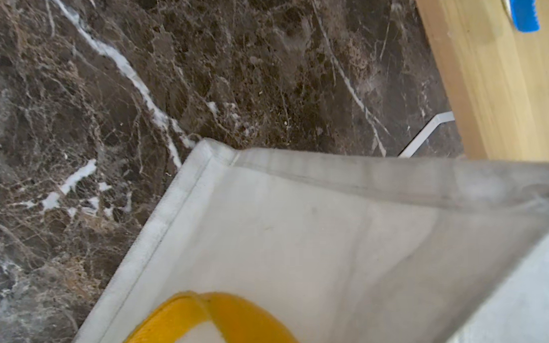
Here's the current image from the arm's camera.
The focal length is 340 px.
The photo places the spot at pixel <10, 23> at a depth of 21 cm.
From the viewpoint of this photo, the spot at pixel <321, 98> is 33 cm away.
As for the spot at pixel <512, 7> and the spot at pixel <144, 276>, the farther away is the spot at pixel <144, 276>.
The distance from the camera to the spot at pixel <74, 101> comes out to 22 cm.
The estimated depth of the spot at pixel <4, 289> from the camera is 20 cm.
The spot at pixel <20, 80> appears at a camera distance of 21 cm.
